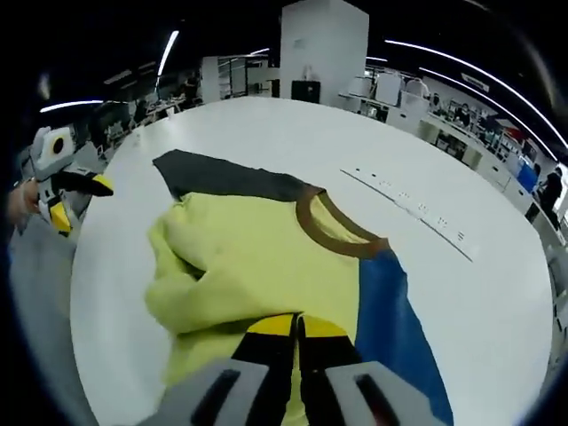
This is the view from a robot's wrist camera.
Operator: closest to cam between the grey sleeve @ (222, 182) and the blue sleeve @ (390, 328)?
Robot: The blue sleeve
Operator: Range to the brown collar @ (342, 235) (inches)? Roughly is fine.
Robot: Approx. 9 inches
Operator: What's the range from the camera to the spot at pixel (284, 279) (inches)? Roughly is fine.
Robot: Approx. 7 inches
Operator: Seen from the camera, which is farther off, the yellow fabric @ (257, 257) or the spot at pixel (318, 296)?
Robot: The yellow fabric @ (257, 257)
Operator: How far is the yellow fabric @ (257, 257) located from the brown collar @ (342, 235) (inches)? Roughly is fine.
Robot: Approx. 4 inches
Operator: Is the spot at pixel (194, 209) more in the foreground than the spot at pixel (177, 240)?
Robot: No
Operator: What's the distance to the spot at pixel (213, 308) from the camera position (inches)? Roughly is fine.
Robot: Approx. 5 inches
Operator: Give the depth of the spot at pixel (153, 162) relative to the camera. (in inches) Roughly is fine.
Robot: Approx. 15 inches
